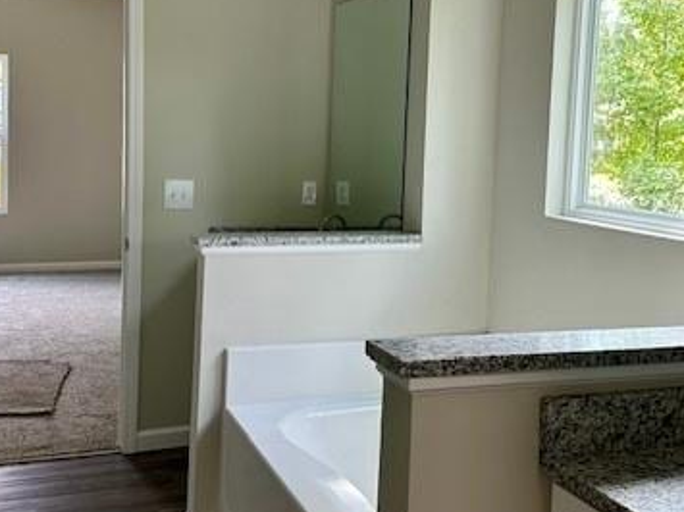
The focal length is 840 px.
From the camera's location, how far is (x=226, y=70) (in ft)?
12.3

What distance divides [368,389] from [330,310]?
1.04ft

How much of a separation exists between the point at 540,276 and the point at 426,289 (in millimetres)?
429

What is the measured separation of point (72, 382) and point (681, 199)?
3.44 meters

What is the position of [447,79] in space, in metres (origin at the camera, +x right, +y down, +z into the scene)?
(0.40, -0.67, 3.12)

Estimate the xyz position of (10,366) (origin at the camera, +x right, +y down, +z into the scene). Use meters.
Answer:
(-1.92, 0.64, 4.90)

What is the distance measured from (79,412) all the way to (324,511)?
2388 millimetres

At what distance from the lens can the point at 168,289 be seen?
12.4 ft

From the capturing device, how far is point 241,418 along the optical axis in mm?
2717

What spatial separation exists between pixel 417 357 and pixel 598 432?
36 centimetres

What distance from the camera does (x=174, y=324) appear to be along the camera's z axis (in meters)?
3.80

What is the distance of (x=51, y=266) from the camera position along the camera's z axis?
26.4ft

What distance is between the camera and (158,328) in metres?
3.78

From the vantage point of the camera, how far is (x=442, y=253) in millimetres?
3183

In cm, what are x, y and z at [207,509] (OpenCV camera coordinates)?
(-46, 87, 295)

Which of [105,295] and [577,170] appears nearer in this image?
[577,170]

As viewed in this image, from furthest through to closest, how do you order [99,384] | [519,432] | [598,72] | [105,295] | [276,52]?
[105,295] > [99,384] > [276,52] > [598,72] > [519,432]

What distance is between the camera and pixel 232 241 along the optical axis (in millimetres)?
2751

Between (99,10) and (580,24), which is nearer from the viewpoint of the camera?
(580,24)

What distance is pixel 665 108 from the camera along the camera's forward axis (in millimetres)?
2535

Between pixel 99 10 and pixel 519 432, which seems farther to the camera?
pixel 99 10

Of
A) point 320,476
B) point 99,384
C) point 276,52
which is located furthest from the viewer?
point 99,384

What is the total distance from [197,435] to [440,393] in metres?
1.63
